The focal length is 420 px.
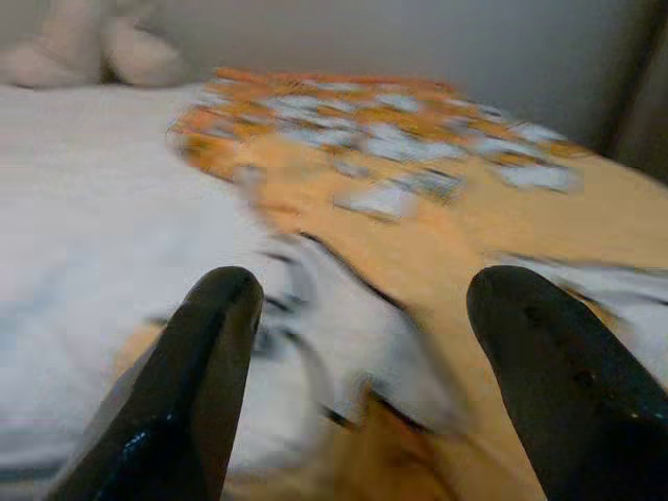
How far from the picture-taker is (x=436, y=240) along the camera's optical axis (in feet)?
1.238

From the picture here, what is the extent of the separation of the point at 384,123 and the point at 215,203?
0.472 metres

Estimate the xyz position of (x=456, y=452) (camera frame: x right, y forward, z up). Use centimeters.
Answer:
(9.0, 31.3, -15.2)

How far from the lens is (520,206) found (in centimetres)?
53.1

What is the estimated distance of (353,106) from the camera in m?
1.005

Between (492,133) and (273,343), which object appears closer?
(273,343)

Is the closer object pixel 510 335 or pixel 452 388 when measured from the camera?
pixel 510 335

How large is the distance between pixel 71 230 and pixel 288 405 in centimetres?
33.6

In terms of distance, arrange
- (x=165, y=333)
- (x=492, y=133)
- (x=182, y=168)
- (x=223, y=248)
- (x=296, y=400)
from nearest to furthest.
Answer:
1. (x=165, y=333)
2. (x=296, y=400)
3. (x=223, y=248)
4. (x=182, y=168)
5. (x=492, y=133)

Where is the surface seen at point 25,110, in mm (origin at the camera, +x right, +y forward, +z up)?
(-671, 913, 297)

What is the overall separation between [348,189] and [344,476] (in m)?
0.316

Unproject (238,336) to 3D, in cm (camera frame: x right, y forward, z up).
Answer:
(-2.0, 8.7, -1.8)

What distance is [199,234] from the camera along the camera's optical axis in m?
0.463

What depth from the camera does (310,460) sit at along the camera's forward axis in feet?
0.940

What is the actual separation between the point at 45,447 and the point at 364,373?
0.239 metres

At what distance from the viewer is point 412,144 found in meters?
0.748

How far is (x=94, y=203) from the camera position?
526 mm

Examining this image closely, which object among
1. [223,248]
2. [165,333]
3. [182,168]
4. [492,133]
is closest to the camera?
[165,333]

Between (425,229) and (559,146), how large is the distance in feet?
1.721

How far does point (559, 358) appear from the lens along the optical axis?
2.73 inches

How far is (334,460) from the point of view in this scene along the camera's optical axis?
0.296 m

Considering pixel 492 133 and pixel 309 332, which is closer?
pixel 309 332

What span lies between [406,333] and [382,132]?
0.583 meters
